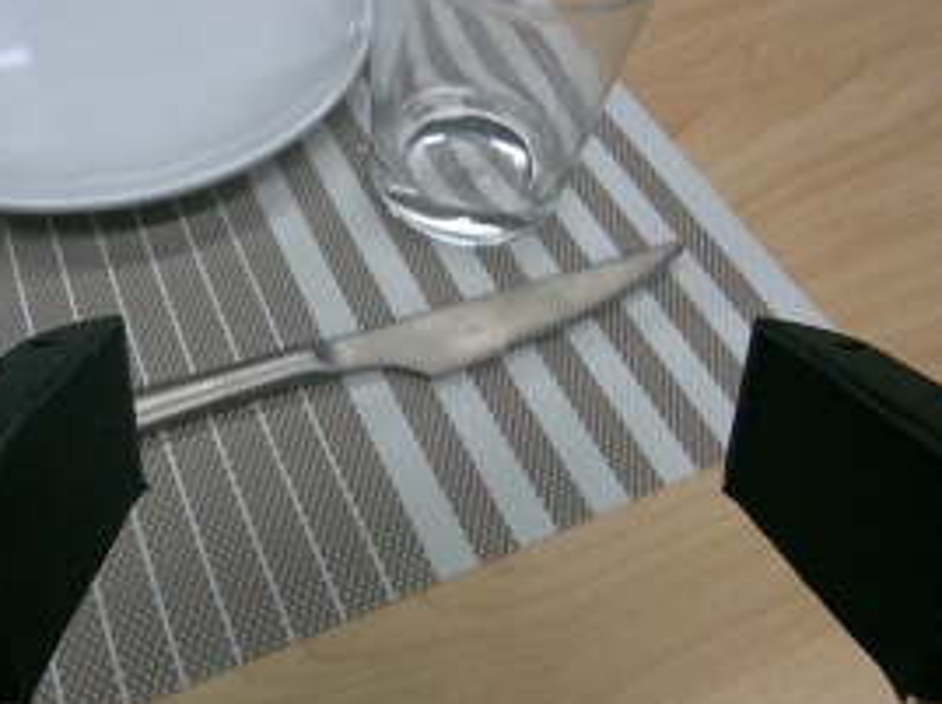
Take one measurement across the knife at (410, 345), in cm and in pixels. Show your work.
Physical size ~ 1.7 cm
Opposite edges: (404, 320), (419, 374)
Size in the image = sqrt((419 - 404)**2 + (374 - 320)**2) = 56 px
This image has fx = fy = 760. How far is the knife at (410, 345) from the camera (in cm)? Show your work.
Depth = focal length * physical size / size in the image = 760 * 1.7 / 56 = 23.1 cm
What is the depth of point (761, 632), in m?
0.188
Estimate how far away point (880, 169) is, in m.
0.282
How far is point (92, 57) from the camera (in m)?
0.274
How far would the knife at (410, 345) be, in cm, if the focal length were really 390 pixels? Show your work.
Depth = focal length * physical size / size in the image = 390 * 1.7 / 56 = 11.8 cm
